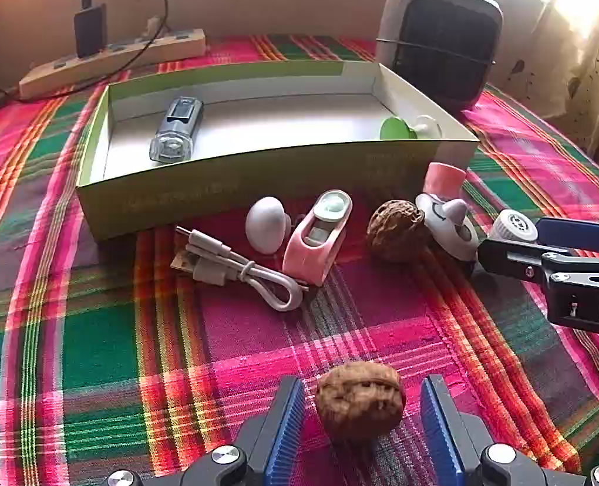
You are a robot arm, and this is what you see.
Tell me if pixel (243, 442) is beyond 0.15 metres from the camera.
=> no
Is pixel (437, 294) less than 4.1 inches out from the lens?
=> no
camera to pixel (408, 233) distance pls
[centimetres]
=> ~15.9 centimetres
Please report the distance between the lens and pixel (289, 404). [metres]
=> ~0.097 metres
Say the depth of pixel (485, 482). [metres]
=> ~0.058 metres
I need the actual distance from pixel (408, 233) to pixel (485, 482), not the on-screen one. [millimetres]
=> ~116 millimetres
